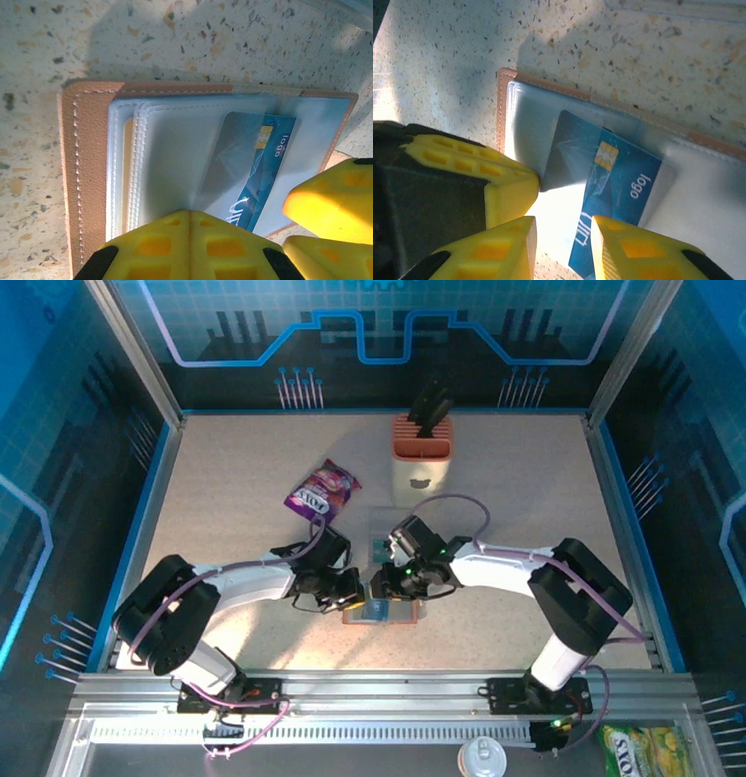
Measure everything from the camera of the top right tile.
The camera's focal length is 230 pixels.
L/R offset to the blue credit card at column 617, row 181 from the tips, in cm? 2.4 centimeters to the right.
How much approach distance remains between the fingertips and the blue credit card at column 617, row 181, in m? 0.015 meters.
